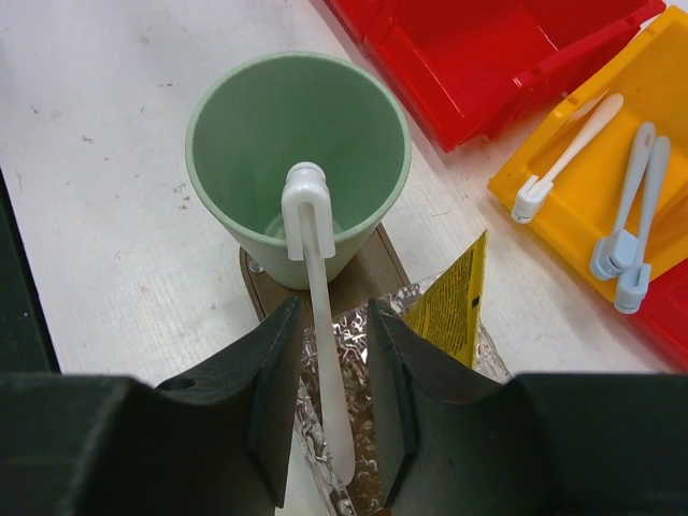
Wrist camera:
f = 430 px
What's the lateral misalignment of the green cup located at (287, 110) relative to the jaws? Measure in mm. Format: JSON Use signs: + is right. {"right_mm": -23}
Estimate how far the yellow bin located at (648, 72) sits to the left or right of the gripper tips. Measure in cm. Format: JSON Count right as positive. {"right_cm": 24.7}
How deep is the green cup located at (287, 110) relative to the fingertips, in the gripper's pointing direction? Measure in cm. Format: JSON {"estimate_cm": 10.0}
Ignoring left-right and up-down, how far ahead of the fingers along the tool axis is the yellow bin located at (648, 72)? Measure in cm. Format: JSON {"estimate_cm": 24.4}
